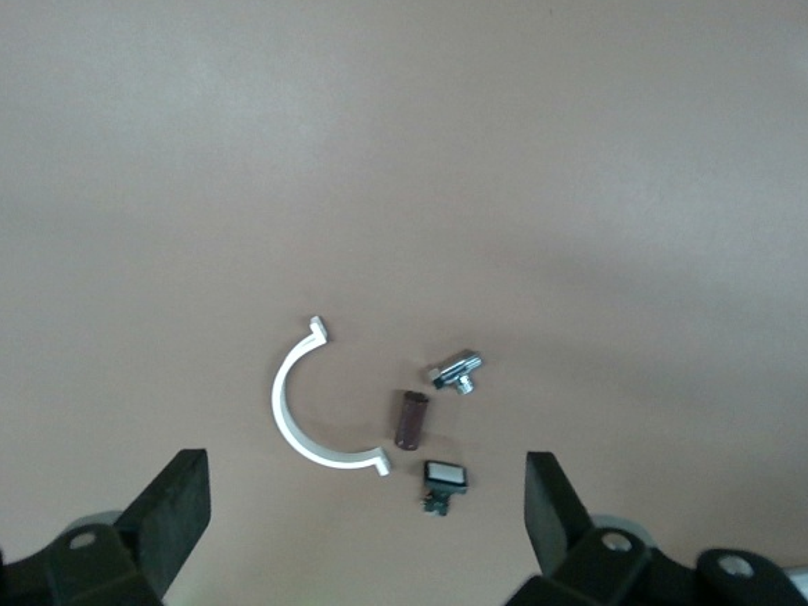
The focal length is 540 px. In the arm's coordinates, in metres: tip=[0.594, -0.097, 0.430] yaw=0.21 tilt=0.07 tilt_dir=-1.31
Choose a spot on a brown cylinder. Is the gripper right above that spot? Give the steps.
Brown cylinder: pixel (416, 401)
Spot straight below the gripper: (390, 272)
Offset right in the image ≈ 0.026 m
Offset up in the image ≈ -0.143 m
Image right, in the arm's axes = (cos(yaw), sin(yaw)) = (cos(0.21), sin(0.21)) = (0.978, 0.208)
Image up, in the arm's axes = (-sin(yaw), cos(yaw)) = (-0.208, 0.978)
Move = offset right * image right + offset up * image up = 0.026 * (0.978, 0.208) + (-0.143) * (-0.208, 0.978) = (0.055, -0.134) m
New position = tip + move = (0.594, -0.097) + (0.055, -0.134) = (0.649, -0.231) m
Length of the move = sqrt(0.055^2 + (-0.134)^2) = 0.145 m
Lined up (within 0.02 m)? 0.145 >= 0.02, so no
